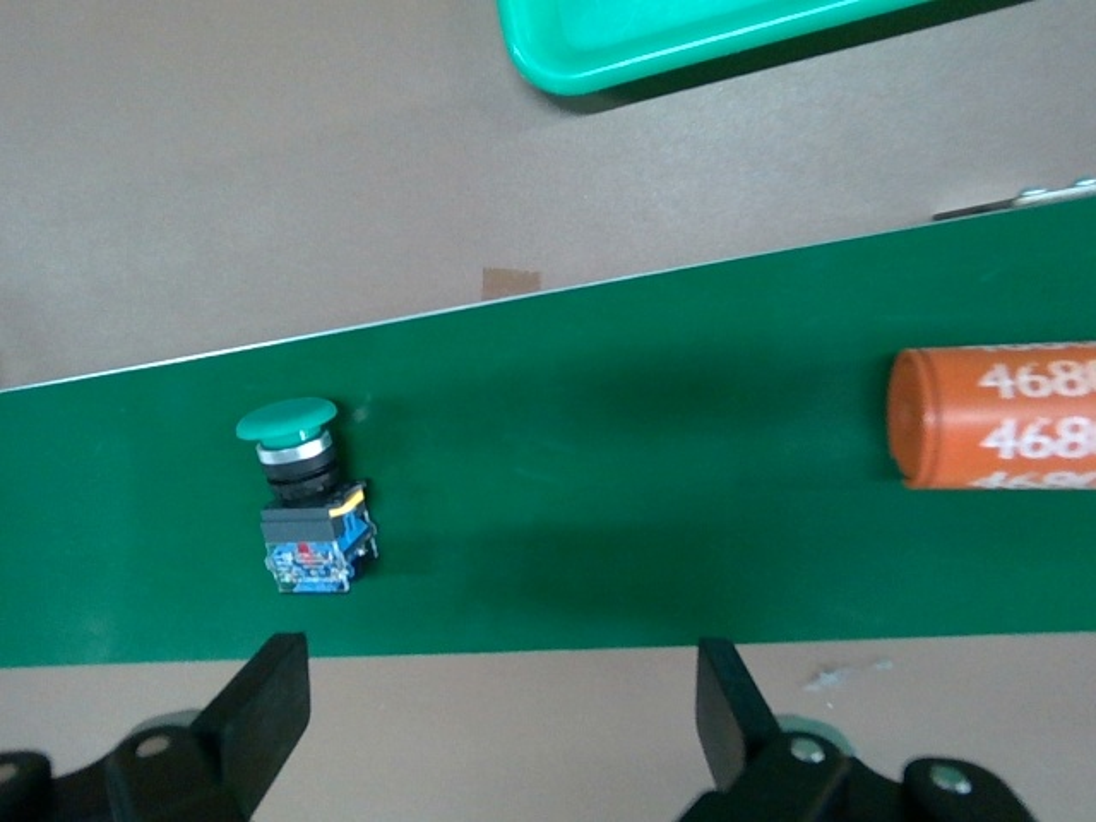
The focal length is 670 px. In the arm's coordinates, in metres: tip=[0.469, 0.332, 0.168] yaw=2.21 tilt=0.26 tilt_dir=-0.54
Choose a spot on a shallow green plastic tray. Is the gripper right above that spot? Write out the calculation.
Shallow green plastic tray: pixel (572, 47)
Spot straight below the gripper: (584, 510)
Offset right in the image ≈ -0.015 m
Offset up in the image ≈ 0.187 m
Image right, in the arm's axes = (cos(yaw), sin(yaw)) = (cos(2.21), sin(2.21)) = (-0.597, 0.803)
Image up, in the arm's axes = (-sin(yaw), cos(yaw)) = (-0.803, -0.597)
Move = offset right · image right + offset up · image up = -0.015 · (-0.597, 0.803) + 0.187 · (-0.803, -0.597) = (-0.141, -0.124) m
Goal = tip + move = (0.469, 0.332) + (-0.141, -0.124) = (0.328, 0.208) m
Length of the move = √((-0.141)² + (-0.124)²) = 0.188 m
Lined up (within 0.02 m)? 0.188 ≥ 0.02, so no
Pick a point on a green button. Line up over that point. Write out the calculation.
Green button: pixel (286, 423)
Spot straight below the gripper: (584, 510)
Offset right in the image ≈ -0.116 m
Offset up in the image ≈ 0.035 m
Image right, in the arm's axes = (cos(yaw), sin(yaw)) = (cos(2.21), sin(2.21)) = (-0.597, 0.803)
Image up, in the arm's axes = (-sin(yaw), cos(yaw)) = (-0.803, -0.597)
Move = offset right · image right + offset up · image up = -0.116 · (-0.597, 0.803) + 0.035 · (-0.803, -0.597) = (0.041, -0.114) m
Goal = tip + move = (0.469, 0.332) + (0.041, -0.114) = (0.510, 0.218) m
Length of the move = √(0.041² + (-0.114)²) = 0.121 m
Lined up to begin with (within 0.02 m)? 0.121 ≥ 0.02, so no
